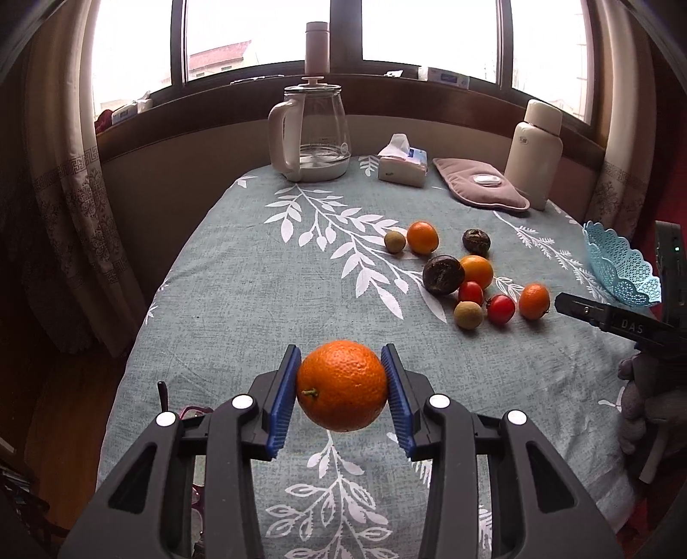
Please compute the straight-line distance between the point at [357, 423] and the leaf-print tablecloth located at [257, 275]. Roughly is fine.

About 212 mm

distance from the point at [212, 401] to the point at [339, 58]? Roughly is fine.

About 862 mm

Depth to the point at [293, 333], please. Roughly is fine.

About 217 mm

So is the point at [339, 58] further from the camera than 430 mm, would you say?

Yes

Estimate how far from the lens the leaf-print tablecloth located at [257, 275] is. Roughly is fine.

About 270 mm

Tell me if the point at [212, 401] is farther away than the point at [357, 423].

Yes

